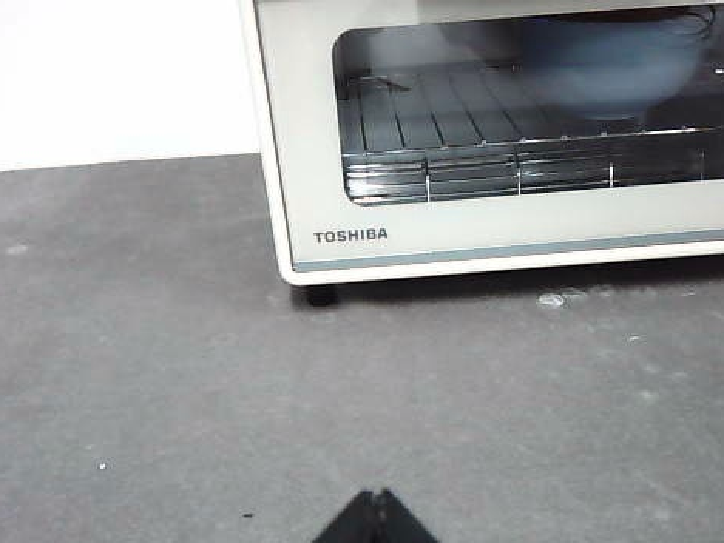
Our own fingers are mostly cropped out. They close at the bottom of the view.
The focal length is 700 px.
In the wrist view, how should the gripper be shifted to sit in line with the bowl located at (608,67)?
=> right by 12 centimeters; up by 9 centimeters
Along the viewing direction, how far away is the bowl located at (608,67)?
=> around 35 centimeters
